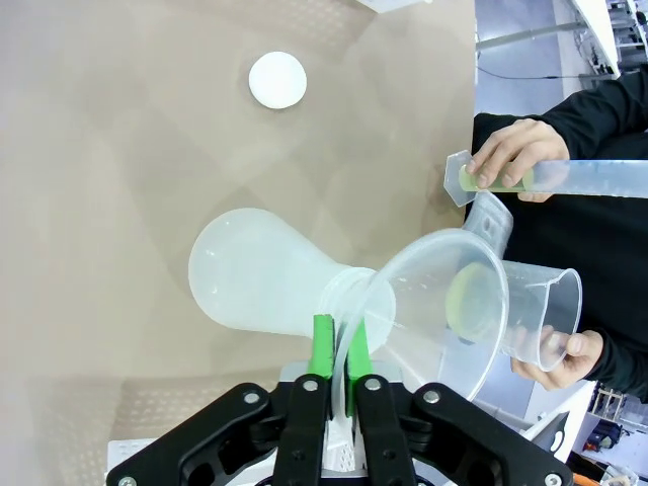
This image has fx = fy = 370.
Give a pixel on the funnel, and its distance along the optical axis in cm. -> column 434, row 304, 17 centimetres
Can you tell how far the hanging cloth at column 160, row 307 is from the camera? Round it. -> This photo doesn't show any hanging cloth.
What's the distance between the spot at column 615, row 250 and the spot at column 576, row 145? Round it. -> ~15 centimetres
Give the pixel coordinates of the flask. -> column 252, row 284
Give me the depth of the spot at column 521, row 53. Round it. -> Maybe 219 centimetres.
